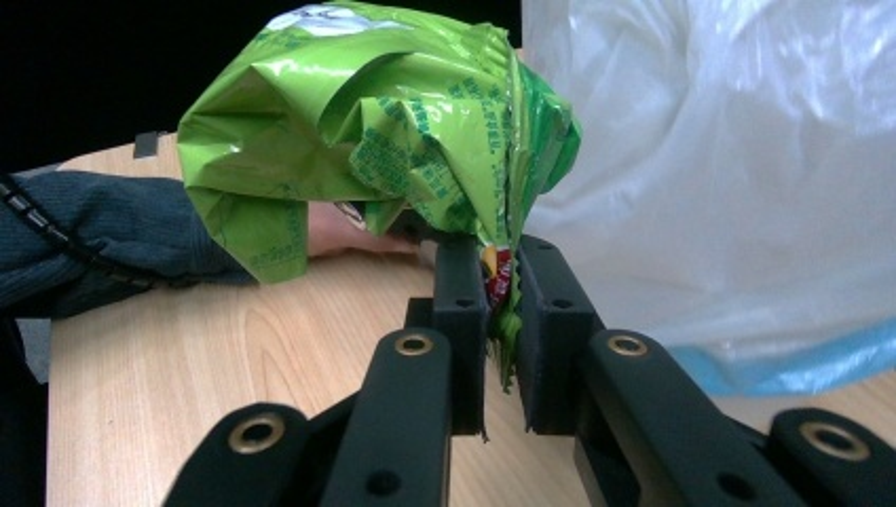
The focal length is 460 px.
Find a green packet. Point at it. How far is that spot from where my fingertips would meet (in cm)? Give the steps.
Where the fingertips would meet: pixel (483, 280), depth ≈ 11.2 cm
Green packet: pixel (377, 106), depth ≈ 9.0 cm
Ahead = object depth - fingertip depth = 9.0 - 11.2 = -2.2 cm
Right of the fingertips ≈ -2.3 cm
Down from the fingertips ≈ -3.5 cm
Straight-line distance = √(ahead² + right² + down²) = √((-2.2)² + (-2.3)² + (-3.5)²) = 4.7 cm
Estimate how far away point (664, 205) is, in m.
0.157
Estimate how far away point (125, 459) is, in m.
0.261
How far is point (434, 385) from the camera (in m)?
0.063
